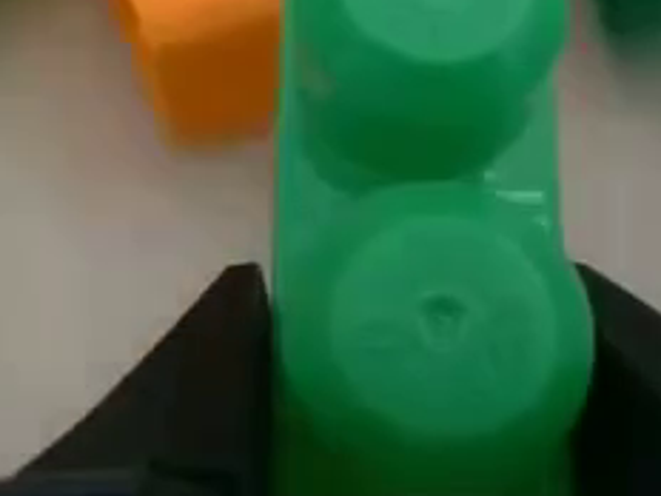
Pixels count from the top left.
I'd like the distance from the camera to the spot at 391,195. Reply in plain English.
I'd estimate 3.4 inches.
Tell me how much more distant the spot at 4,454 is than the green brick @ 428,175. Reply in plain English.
1.8 inches farther.
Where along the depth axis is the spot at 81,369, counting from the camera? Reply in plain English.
Approximately 5.6 inches.
